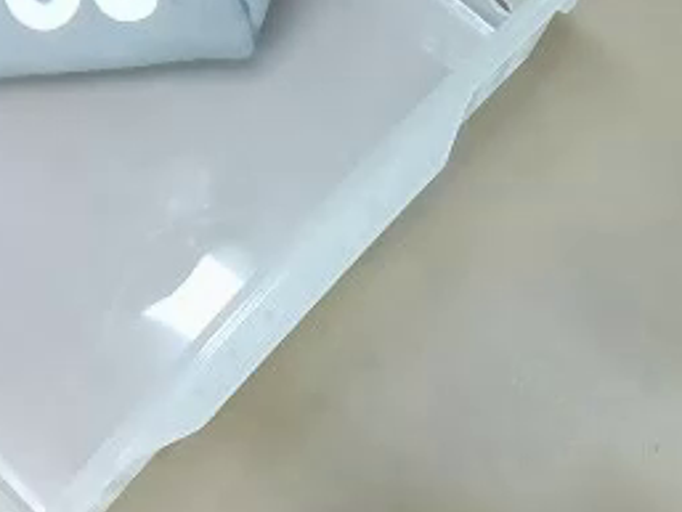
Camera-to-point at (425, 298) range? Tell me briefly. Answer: 25.7cm or so.
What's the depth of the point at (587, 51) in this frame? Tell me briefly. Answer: The camera is 26.8cm from the point at (587, 51).
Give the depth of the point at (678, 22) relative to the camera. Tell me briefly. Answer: 26.9cm or so.
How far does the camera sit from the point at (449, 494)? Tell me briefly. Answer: I'd estimate 24.7cm.
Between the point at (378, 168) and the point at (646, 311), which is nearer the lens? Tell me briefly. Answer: The point at (378, 168) is nearer.
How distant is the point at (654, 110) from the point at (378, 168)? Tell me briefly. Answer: I get 11.6cm.
